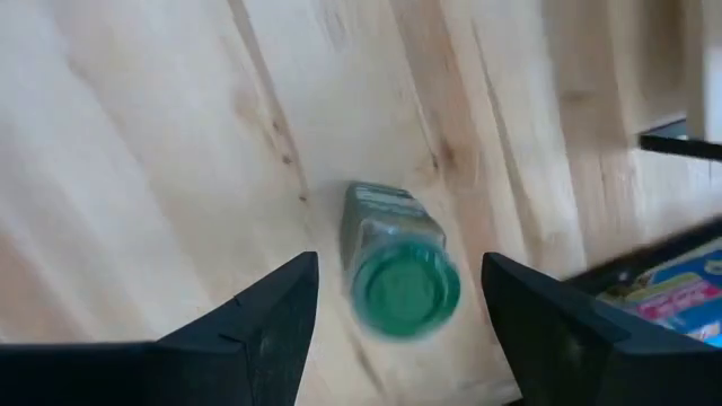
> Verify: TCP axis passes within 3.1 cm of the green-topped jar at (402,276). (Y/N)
Y
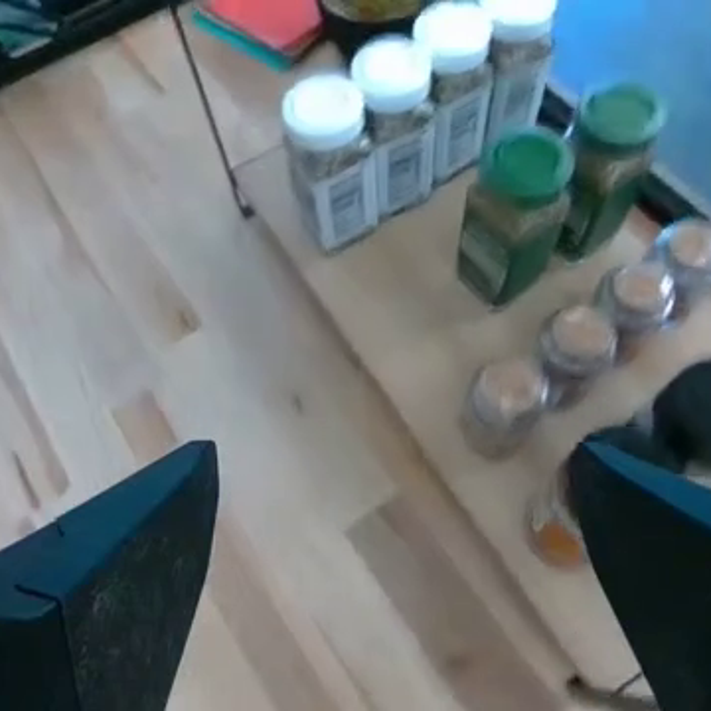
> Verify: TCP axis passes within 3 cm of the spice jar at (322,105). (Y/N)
N
